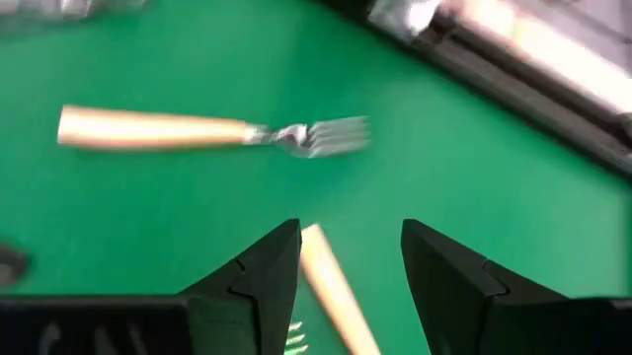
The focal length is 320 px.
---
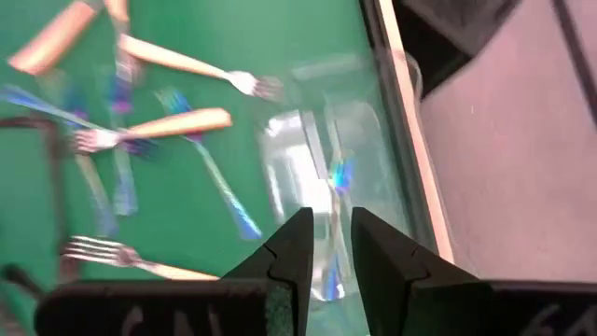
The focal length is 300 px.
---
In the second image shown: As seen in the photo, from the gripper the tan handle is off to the left.
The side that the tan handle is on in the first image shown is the left.
